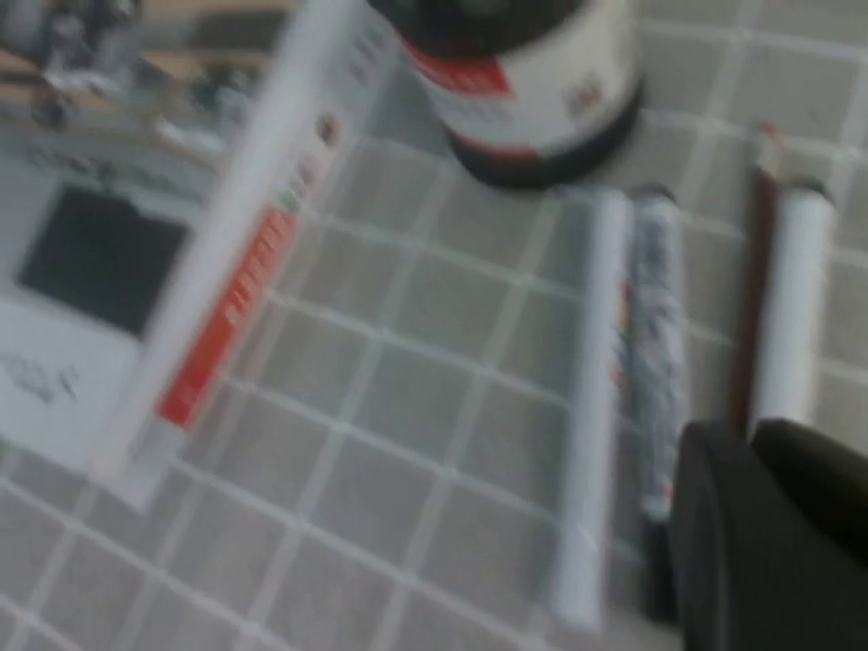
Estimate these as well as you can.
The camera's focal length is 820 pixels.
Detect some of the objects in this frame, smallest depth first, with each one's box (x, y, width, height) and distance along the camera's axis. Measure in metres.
1. white marker: [549, 190, 84, 442], 0.260 m
2. white marker: [750, 184, 87, 249], 0.265 m
3. black bottle: [369, 0, 273, 189], 0.287 m
4. brown pencil: [728, 123, 55, 315], 0.294 m
5. white box: [0, 0, 397, 507], 0.318 m

